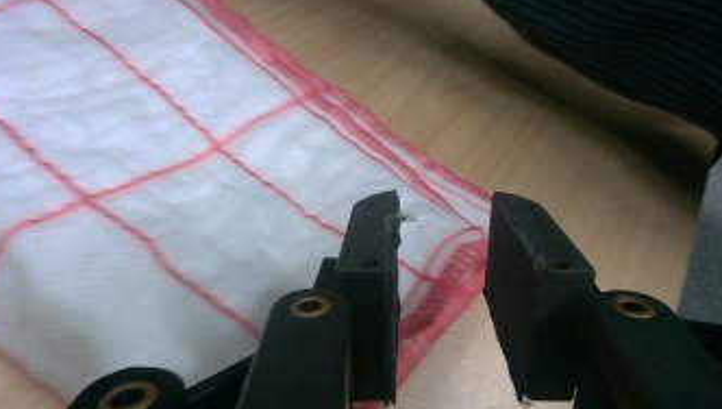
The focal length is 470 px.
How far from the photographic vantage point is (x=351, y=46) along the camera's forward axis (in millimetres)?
218

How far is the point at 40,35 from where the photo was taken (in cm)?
17.1

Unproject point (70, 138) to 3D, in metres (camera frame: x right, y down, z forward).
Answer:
(-0.086, -0.020, 0.148)

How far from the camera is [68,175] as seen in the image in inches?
5.60

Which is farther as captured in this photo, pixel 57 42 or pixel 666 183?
pixel 666 183

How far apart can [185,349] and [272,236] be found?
0.043 meters

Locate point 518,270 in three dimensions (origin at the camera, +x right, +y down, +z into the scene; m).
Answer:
(0.029, 0.012, 0.084)

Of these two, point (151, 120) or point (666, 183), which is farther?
point (666, 183)

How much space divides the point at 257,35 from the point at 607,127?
0.557ft

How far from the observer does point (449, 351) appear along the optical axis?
14.5 centimetres

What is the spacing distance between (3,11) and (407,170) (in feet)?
0.492

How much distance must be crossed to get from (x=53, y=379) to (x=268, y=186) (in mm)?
80

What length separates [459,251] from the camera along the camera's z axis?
0.160 m

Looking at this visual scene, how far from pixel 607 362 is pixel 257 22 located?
200 mm

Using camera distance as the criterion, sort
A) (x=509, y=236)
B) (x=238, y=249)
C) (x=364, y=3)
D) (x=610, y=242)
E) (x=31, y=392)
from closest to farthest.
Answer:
(x=509, y=236) → (x=31, y=392) → (x=238, y=249) → (x=610, y=242) → (x=364, y=3)

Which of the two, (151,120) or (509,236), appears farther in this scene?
(151,120)

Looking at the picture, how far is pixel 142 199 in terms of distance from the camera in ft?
0.493

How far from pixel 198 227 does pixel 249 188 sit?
0.84 inches

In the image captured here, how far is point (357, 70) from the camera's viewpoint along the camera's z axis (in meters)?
0.210

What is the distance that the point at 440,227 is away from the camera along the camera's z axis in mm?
165

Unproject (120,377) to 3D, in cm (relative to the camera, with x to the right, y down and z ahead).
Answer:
(-3.1, 2.3, 6.3)

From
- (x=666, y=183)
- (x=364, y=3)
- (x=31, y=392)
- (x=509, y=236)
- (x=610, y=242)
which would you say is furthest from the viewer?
(x=364, y=3)

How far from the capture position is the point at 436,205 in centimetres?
17.2
